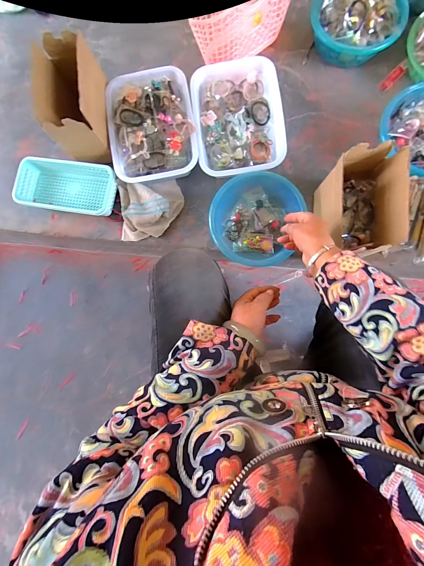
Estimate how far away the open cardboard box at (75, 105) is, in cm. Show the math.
Edges: (70, 31), (76, 160)
Physical size ≈ 31.9 cm
Size in the image = √((76 − 70)² + (160 − 31)²) = 129 px
Focal length ≈ 250 px
Distance = focal length × physical size ÷ size in the image = 250 × 31.9 ÷ 129 = 61.8 cm
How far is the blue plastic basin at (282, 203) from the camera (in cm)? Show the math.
Edges: (208, 210), (306, 210)
Physical size ≈ 24.3 cm
Size in the image = 306 − 208 = 98 px
Distance = focal length × physical size ÷ size in the image = 250 × 24.3 ÷ 98 = 62.0 cm
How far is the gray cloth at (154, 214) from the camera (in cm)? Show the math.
Edges: (120, 203), (184, 203)
Physical size ≈ 16.8 cm
Size in the image = 184 − 120 = 64 px
Distance = focal length × physical size ÷ size in the image = 250 × 16.8 ÷ 64 = 65.6 cm
